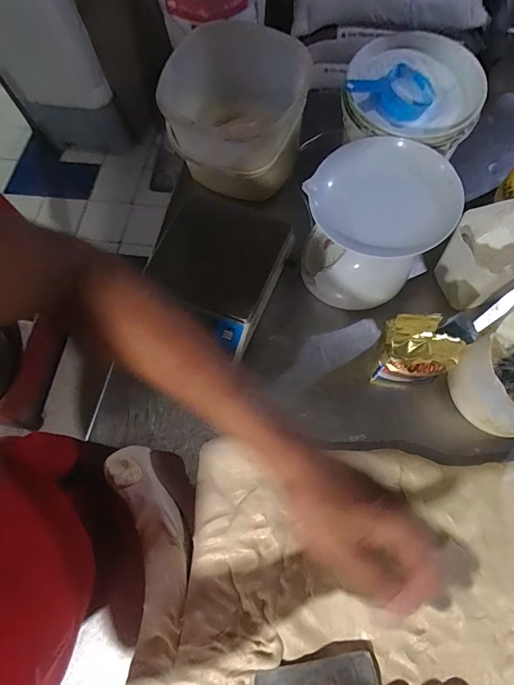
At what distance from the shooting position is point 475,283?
55.1cm

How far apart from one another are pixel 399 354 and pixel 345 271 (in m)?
0.165

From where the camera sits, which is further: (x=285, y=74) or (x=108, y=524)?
(x=285, y=74)

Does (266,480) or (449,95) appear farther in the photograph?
(449,95)

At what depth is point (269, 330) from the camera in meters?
0.640

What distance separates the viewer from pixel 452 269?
1.988 feet

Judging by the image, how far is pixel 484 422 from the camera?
528 mm

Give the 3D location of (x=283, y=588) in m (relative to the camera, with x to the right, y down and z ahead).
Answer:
(0.035, 0.318, 0.487)

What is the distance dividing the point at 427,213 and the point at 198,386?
0.372 m

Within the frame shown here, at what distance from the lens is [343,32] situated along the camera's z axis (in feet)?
5.031

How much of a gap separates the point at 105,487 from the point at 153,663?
0.235 metres

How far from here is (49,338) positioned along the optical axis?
140.7 cm

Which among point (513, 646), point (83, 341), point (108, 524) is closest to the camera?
point (513, 646)

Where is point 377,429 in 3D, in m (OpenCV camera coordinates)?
(0.198, 0.143, 0.622)

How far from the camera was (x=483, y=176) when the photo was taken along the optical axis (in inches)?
28.72

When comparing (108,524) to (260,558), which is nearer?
(260,558)

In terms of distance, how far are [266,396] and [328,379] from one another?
103 millimetres

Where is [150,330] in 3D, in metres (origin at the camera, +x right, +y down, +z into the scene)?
(-0.083, -0.008, 0.316)

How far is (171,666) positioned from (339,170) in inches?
26.41

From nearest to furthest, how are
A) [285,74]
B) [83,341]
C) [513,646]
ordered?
1. [513,646]
2. [285,74]
3. [83,341]

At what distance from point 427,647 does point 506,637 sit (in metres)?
0.095

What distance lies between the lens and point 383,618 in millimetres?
468

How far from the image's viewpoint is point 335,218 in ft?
1.734
